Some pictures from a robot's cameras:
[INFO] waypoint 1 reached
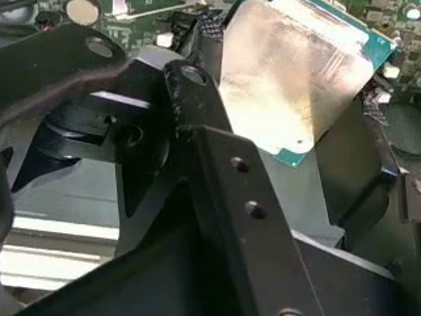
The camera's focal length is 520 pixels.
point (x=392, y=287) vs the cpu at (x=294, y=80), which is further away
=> The cpu at (x=294, y=80).
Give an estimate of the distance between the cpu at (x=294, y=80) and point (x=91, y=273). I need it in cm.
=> 9.1 centimeters.
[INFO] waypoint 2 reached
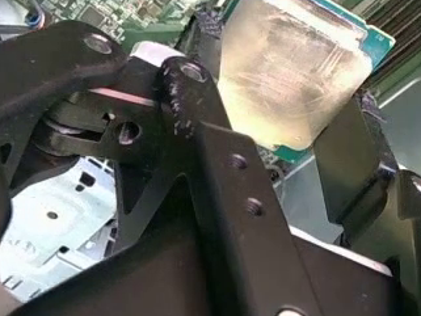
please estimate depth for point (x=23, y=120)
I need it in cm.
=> 8.5 centimeters.
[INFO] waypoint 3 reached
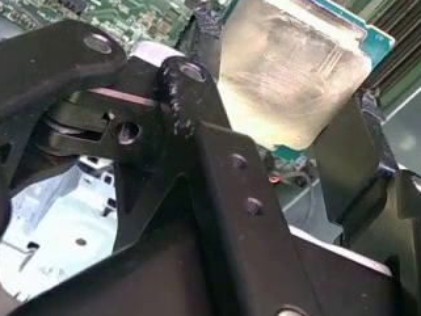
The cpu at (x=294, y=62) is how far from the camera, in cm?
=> 13.9 centimeters.
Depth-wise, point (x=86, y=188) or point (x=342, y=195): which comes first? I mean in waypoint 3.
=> Point (x=342, y=195).
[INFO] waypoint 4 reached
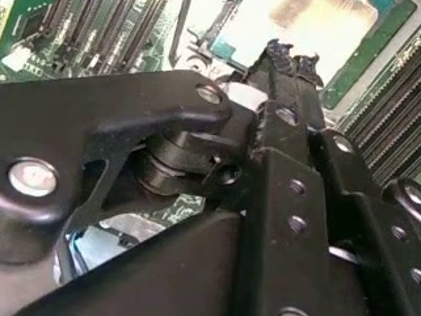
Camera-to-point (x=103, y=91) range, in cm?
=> 9.6 centimeters.
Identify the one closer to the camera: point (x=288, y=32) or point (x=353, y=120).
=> Point (x=288, y=32).
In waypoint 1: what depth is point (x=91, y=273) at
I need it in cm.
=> 7.0 centimeters.
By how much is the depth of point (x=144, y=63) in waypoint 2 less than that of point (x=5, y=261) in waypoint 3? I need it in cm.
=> 19.0 centimeters.
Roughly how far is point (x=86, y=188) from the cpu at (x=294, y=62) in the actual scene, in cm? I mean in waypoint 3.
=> 16.2 centimeters.
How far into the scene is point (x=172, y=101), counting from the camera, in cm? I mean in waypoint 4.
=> 10.4 centimeters.
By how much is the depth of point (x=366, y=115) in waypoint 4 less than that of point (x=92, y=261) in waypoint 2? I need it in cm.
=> 11.5 centimeters.
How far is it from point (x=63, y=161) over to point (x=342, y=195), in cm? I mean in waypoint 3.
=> 7.0 centimeters.
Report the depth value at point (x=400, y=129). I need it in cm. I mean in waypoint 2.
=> 29.1 centimeters.
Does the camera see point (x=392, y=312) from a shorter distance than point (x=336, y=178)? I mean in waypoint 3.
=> Yes.
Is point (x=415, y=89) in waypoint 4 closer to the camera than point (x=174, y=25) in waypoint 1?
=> Yes.
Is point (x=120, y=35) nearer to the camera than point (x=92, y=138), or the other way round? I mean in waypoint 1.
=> Point (x=92, y=138).
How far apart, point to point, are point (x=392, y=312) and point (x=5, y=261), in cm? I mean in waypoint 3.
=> 26.8 centimeters.
